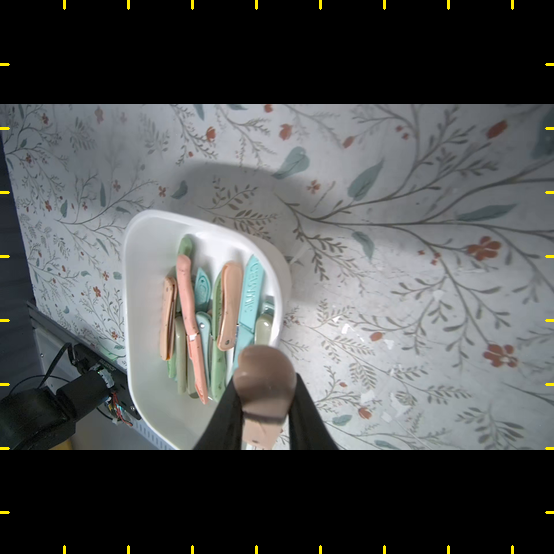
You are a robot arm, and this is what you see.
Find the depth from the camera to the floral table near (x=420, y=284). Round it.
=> 15 cm
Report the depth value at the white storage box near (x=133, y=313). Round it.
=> 21 cm
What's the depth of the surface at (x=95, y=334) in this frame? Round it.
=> 37 cm
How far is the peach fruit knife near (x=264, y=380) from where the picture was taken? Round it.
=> 7 cm
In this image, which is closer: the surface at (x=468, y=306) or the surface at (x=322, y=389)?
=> The surface at (x=468, y=306)
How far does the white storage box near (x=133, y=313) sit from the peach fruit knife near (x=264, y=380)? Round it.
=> 20 cm
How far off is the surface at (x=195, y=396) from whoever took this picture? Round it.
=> 26 cm
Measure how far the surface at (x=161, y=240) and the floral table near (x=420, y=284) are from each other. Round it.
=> 24 cm
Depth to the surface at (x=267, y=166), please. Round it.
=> 18 cm
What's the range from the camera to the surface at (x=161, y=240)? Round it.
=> 21 cm
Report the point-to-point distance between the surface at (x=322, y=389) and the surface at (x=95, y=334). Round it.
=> 42 cm
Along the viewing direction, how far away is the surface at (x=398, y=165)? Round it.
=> 14 cm
